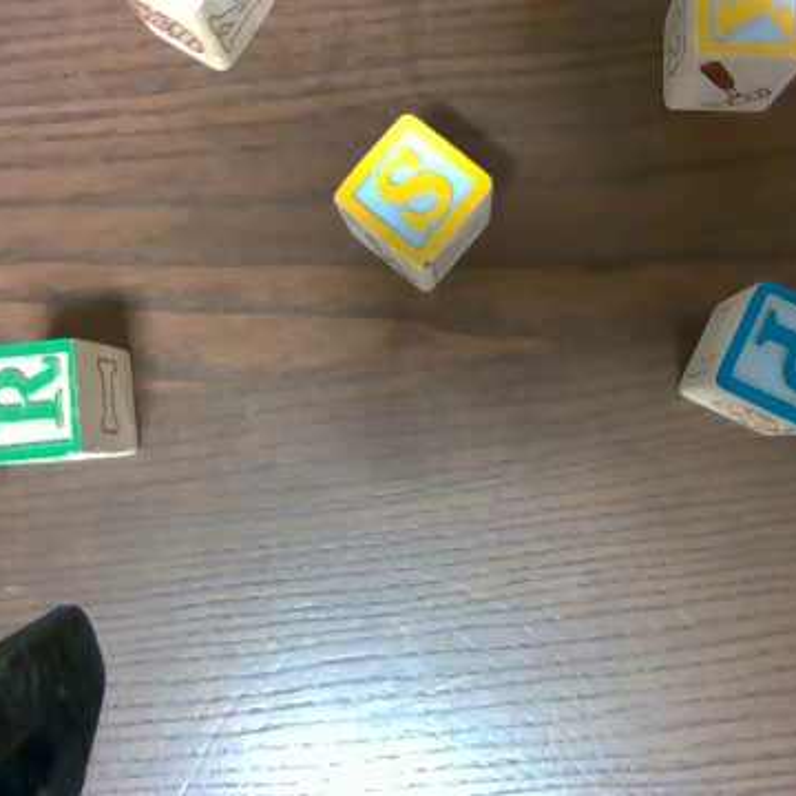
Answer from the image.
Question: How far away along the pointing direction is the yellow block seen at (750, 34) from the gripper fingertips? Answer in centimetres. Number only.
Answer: 13.2

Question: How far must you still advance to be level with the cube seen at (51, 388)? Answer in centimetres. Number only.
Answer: 9.1

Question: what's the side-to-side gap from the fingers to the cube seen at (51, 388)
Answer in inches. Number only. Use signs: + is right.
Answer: -3.9

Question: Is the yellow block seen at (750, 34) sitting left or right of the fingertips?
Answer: right

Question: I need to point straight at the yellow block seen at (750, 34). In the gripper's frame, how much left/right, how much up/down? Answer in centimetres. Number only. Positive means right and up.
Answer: 7.7, 7.9

